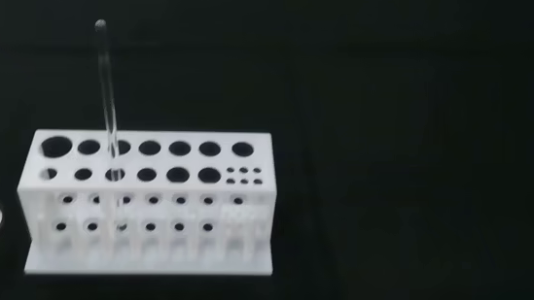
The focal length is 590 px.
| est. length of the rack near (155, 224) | 0.228 metres |
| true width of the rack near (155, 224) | 0.132 metres |
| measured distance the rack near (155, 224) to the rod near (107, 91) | 0.168 metres |
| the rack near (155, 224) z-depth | 0.592 metres |
